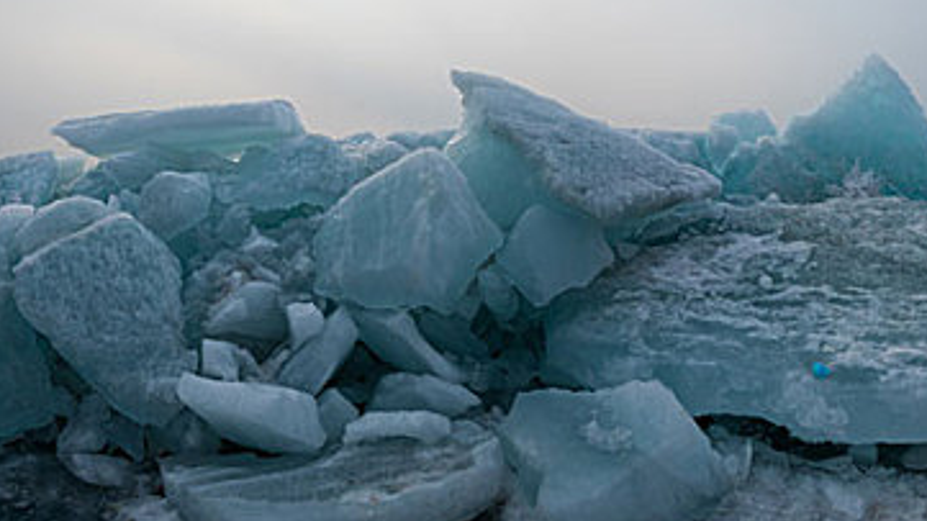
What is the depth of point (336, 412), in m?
2.13
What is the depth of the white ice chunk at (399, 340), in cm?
235.0
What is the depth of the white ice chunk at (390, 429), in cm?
201.2
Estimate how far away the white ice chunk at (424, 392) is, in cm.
220.9
